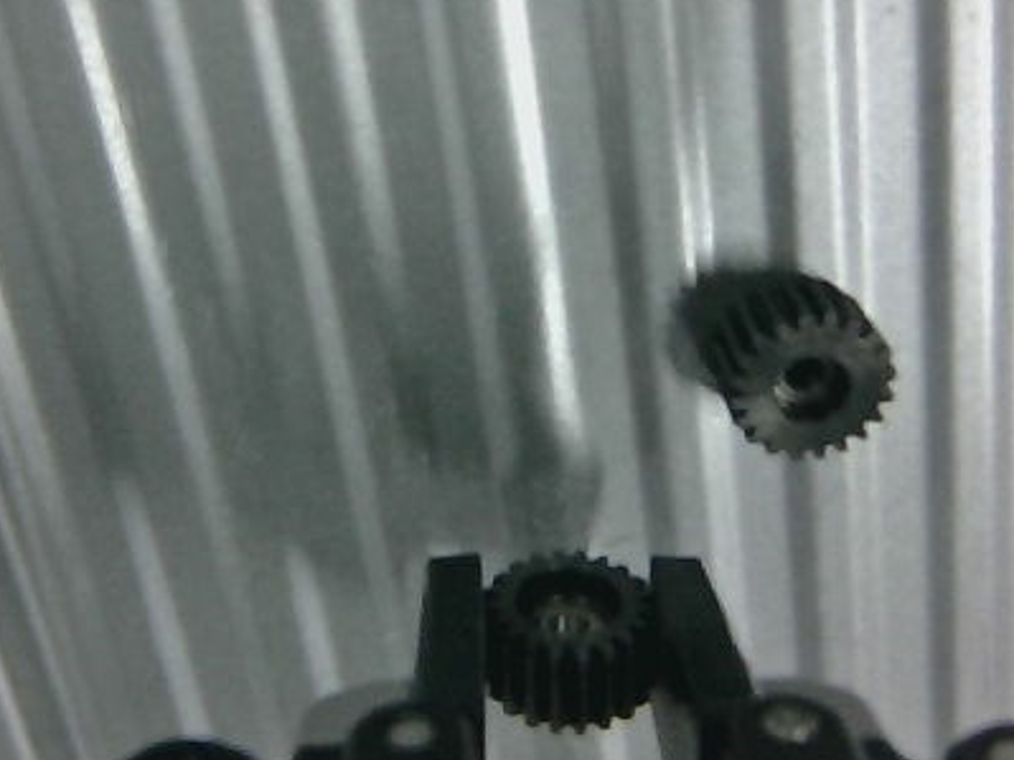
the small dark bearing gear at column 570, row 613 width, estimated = 1.9 centimetres.
